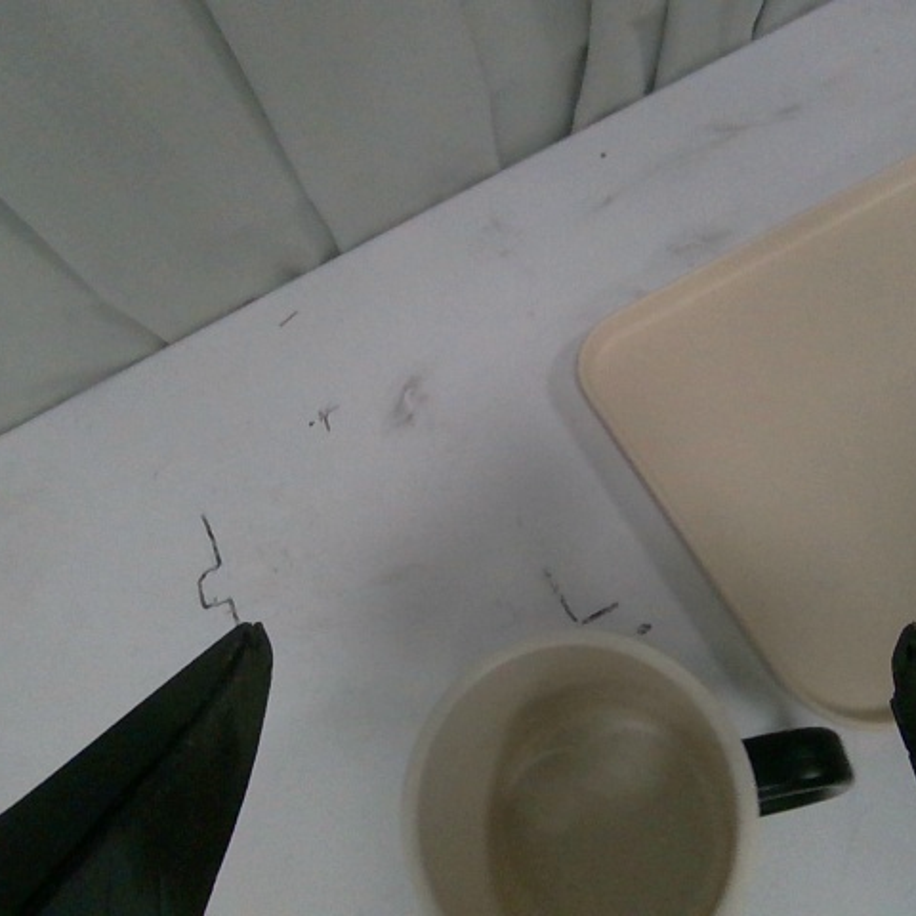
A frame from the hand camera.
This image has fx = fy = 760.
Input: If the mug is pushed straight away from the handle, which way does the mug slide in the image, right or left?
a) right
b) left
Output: b
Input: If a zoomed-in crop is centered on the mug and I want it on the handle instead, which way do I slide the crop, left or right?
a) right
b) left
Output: a
